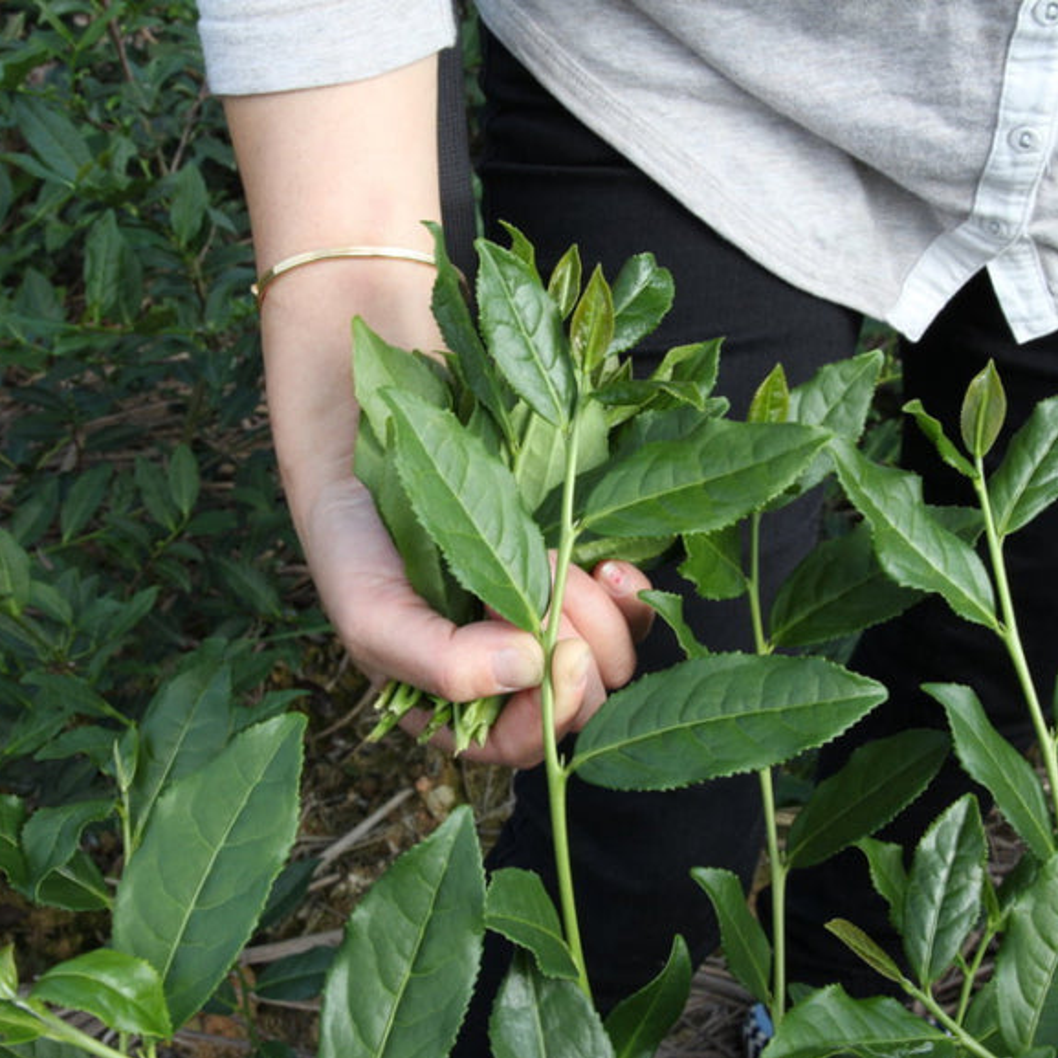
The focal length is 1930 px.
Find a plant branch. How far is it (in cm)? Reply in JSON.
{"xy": [545, 703], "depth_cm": 51.1}
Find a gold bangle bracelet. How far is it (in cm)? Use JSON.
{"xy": [338, 255], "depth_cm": 74.3}
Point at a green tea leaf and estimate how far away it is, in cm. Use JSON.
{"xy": [717, 719], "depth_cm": 51.5}
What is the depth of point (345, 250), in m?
0.74
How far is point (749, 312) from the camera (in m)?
0.89
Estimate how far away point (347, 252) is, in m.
0.74
